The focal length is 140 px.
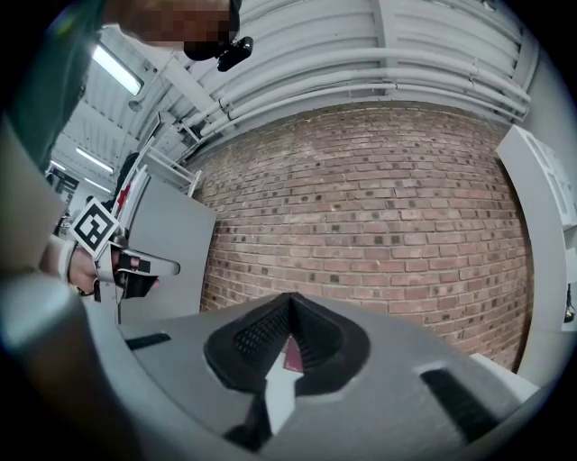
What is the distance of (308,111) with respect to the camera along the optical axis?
40.89 inches

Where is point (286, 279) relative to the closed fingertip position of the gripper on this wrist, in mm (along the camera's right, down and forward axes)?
(-14, 210, 545)

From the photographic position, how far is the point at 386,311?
445 millimetres

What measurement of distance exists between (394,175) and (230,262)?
1.09 metres

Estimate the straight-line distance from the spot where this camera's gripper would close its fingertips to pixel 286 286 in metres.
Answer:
0.59

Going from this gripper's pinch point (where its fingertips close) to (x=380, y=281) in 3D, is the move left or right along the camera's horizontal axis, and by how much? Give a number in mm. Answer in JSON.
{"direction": "right", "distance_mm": 393}

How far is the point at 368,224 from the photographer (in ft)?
1.93

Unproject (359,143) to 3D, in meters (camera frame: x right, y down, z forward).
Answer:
(0.441, -0.534, 0.737)

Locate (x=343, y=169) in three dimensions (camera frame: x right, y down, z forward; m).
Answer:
(0.304, -0.331, 0.723)

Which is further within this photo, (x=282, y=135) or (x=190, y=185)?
(x=190, y=185)

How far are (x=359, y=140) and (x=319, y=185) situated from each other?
441 millimetres

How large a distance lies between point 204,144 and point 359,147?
6.775 ft

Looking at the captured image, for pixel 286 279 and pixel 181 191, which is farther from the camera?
pixel 181 191

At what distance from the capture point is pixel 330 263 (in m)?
0.60

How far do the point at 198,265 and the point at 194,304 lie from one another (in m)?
0.26

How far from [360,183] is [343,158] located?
0.688 ft

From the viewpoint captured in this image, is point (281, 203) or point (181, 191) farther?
point (181, 191)

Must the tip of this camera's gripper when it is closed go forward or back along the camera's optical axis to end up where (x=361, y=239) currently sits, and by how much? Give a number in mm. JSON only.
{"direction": "forward", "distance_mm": 474}

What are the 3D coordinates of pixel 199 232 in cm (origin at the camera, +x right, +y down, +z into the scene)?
(-57.3, 3.7, 76.7)

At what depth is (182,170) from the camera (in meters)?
1.11

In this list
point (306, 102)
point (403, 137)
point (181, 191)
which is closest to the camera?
point (403, 137)

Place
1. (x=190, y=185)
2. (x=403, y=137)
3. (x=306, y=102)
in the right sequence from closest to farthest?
1. (x=403, y=137)
2. (x=306, y=102)
3. (x=190, y=185)

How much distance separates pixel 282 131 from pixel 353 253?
1125 mm

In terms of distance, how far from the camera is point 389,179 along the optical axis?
1.991 ft

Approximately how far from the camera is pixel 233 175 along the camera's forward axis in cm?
109.3

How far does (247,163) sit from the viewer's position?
1.07 m

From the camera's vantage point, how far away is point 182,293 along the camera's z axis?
620mm
